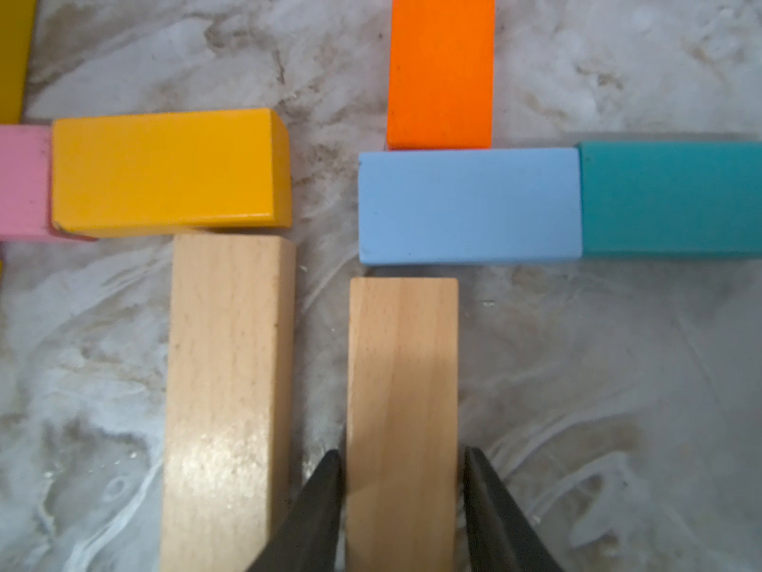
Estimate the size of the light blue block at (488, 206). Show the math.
Physical size ≈ 5.9 cm
Edges: (358, 209), (580, 204)
Size in pixels = √((580 − 358)² + (209 − 204)²) = 222 px
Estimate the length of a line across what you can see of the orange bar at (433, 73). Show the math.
Physical size ≈ 2.8 cm
Edges: (390, 73), (492, 75)
Size in pixels = √((492 − 390)² + (75 − 73)²) = 102 px
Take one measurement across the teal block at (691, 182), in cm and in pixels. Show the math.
Physical size ≈ 2.9 cm
Edges: (691, 141), (691, 256)
Size in pixels = 256 − 141 = 115 px
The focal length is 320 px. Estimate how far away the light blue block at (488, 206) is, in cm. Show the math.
Depth = focal length × physical size ÷ size in pixels = 320 × 5.9 ÷ 222 = 8.5 cm
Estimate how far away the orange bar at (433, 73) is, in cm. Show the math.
Depth = focal length × physical size ÷ size in pixels = 320 × 2.8 ÷ 102 = 8.8 cm
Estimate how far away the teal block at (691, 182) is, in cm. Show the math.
Depth = focal length × physical size ÷ size in pixels = 320 × 2.9 ÷ 115 = 8.1 cm
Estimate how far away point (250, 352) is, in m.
0.09
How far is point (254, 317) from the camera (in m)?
0.09
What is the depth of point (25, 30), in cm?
10.0
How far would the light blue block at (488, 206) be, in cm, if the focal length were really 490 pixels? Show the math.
Depth = focal length × physical size ÷ size in pixels = 490 × 5.9 ÷ 222 = 13.0 cm
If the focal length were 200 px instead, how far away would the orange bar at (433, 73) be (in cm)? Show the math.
Depth = focal length × physical size ÷ size in pixels = 200 × 2.8 ÷ 102 = 5.5 cm
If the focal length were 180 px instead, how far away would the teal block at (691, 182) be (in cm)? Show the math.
Depth = focal length × physical size ÷ size in pixels = 180 × 2.9 ÷ 115 = 4.5 cm
